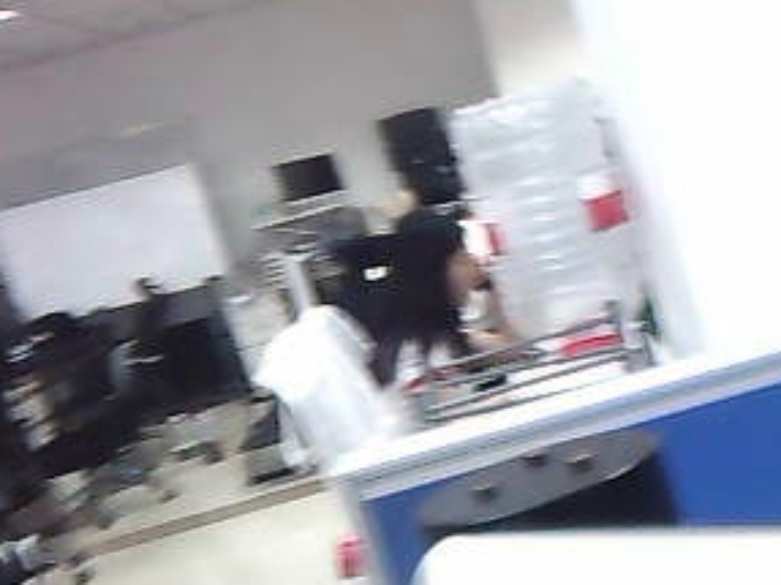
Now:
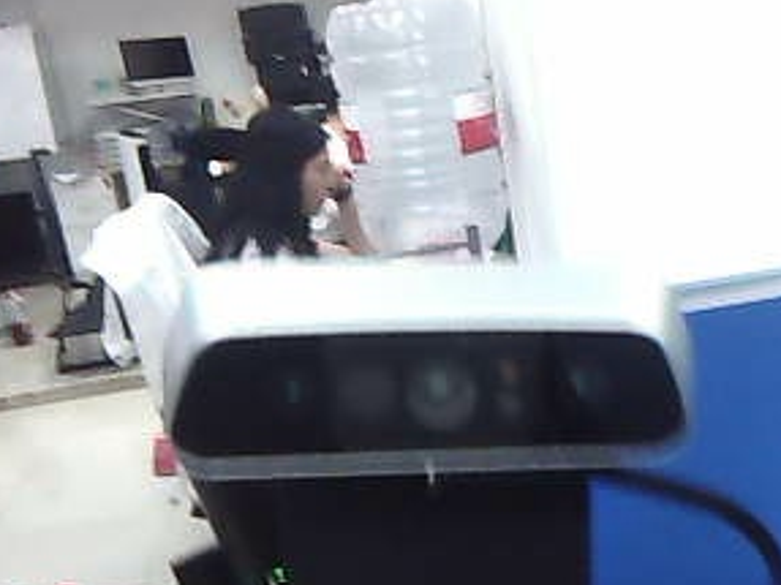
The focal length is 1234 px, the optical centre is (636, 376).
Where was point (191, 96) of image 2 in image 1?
[343, 208]
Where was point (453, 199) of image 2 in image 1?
[590, 277]
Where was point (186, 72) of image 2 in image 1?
[335, 186]
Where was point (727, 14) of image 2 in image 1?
out of view
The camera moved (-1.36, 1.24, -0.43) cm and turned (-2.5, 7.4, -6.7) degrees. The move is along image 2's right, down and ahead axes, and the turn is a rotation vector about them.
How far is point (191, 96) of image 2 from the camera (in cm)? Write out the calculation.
Same point in image 1: (343, 208)
Lens distortion: small
With the camera's turn undone = (343, 208) rotated by (2.5, -7.4, 6.7) degrees = (192, 101)
Parallax in y = 101 - 96 = 5 px, too small to triangulate
Estimated depth ≈ 500.5 cm
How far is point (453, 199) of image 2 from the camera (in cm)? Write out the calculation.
Same point in image 1: (590, 277)
Lens distortion: small
With the camera's turn undone = (590, 277) rotated by (2.5, -7.4, 6.7) degrees = (444, 207)
Parallax in x = 444 - 453 = -9 px, too small to triangulate
Estimated depth ≈ 187.9 cm
